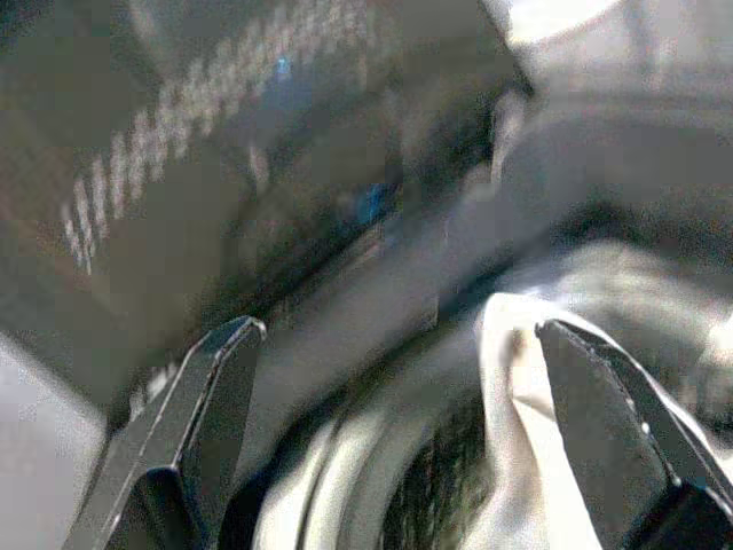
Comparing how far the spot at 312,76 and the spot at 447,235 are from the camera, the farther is the spot at 447,235.
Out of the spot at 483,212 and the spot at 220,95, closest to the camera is the spot at 220,95.
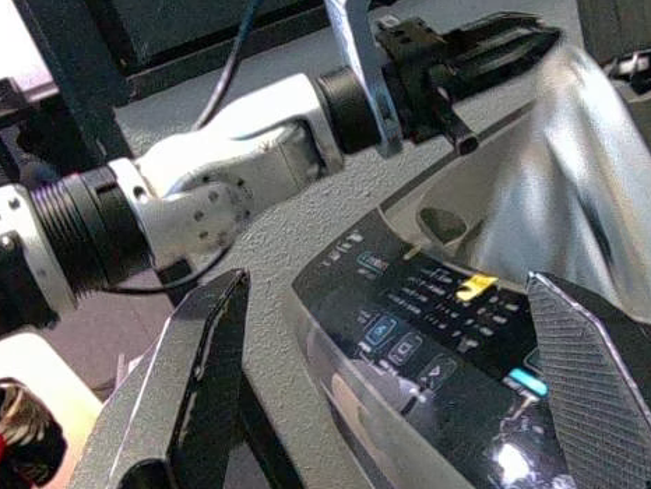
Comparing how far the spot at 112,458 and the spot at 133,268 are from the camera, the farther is the spot at 133,268.
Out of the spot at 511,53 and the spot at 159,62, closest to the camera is the spot at 511,53.
